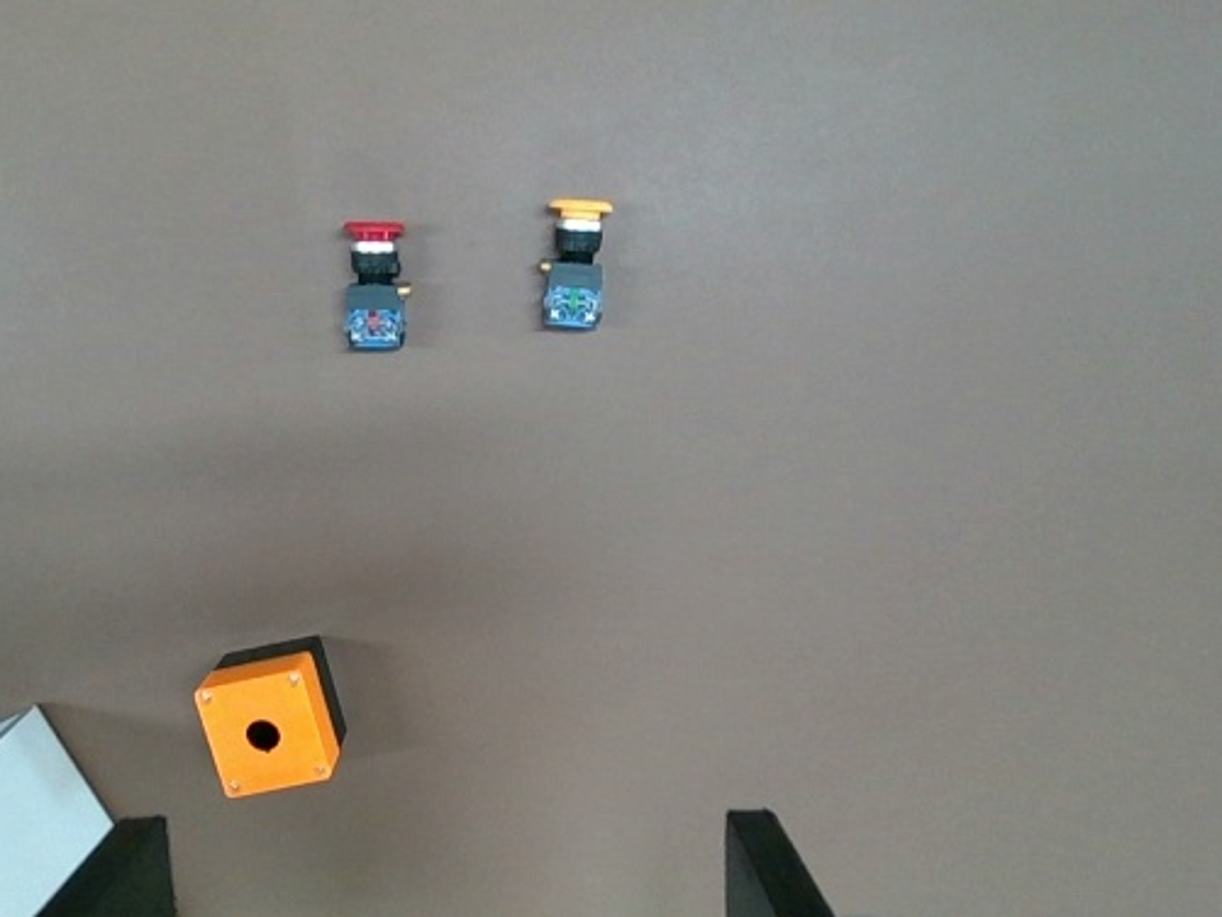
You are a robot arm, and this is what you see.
grip width for the orange box - 0.086 m
the orange box depth value - 0.601 m
